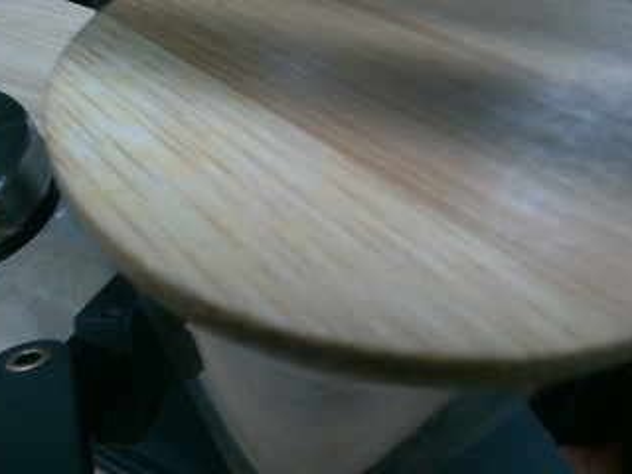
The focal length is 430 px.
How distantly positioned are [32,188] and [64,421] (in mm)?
79

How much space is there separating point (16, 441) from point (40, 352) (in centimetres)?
1.9

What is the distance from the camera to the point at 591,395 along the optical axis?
0.071 meters

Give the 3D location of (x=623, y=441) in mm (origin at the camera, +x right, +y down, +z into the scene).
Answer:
(49, 33, 71)

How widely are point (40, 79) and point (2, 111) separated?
0.771 ft

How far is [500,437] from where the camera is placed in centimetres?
17.4

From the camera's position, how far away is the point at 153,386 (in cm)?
7.8

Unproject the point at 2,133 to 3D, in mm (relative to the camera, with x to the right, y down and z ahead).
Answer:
(-83, -27, 109)

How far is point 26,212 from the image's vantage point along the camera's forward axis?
11.0cm

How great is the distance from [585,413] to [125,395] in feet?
0.253

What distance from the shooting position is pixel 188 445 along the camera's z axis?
164 mm

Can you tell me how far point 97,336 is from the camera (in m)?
0.070

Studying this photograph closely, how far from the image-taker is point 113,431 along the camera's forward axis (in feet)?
0.242

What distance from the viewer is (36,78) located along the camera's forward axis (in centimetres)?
30.3
